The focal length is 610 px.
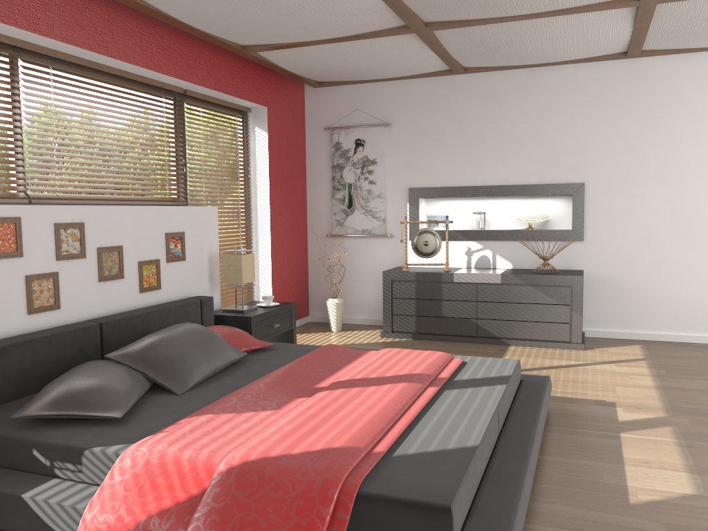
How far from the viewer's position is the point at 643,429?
3.18 metres

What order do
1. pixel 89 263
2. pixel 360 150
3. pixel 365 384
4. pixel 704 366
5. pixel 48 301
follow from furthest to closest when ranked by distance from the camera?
pixel 360 150 → pixel 704 366 → pixel 89 263 → pixel 48 301 → pixel 365 384

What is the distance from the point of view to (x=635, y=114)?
5212mm

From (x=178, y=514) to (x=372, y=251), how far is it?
14.5 feet

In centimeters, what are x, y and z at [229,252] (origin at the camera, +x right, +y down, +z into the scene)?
(-108, -11, 534)

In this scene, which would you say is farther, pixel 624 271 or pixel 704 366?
pixel 624 271

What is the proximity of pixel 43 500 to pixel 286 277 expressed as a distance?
3.98 meters

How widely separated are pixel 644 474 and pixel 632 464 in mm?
110

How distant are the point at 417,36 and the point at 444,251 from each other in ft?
7.16

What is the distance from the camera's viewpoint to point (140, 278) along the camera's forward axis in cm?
386

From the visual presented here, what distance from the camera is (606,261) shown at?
17.7 feet

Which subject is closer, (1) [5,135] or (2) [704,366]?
(1) [5,135]

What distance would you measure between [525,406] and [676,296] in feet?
9.71

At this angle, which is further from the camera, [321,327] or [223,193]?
[321,327]

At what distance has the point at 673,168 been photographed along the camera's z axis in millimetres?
5141

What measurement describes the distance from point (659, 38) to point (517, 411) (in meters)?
3.12

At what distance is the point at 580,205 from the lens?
541 centimetres

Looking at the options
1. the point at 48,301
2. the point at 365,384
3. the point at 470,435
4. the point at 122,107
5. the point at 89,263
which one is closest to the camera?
the point at 470,435

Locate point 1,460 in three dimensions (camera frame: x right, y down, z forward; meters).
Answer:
(-1.35, 0.75, 2.35)

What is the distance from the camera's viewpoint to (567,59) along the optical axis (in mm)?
4991

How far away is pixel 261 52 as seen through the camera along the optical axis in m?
4.76

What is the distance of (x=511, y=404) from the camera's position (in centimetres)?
311

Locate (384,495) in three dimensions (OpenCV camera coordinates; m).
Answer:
(0.09, 0.68, 1.81)
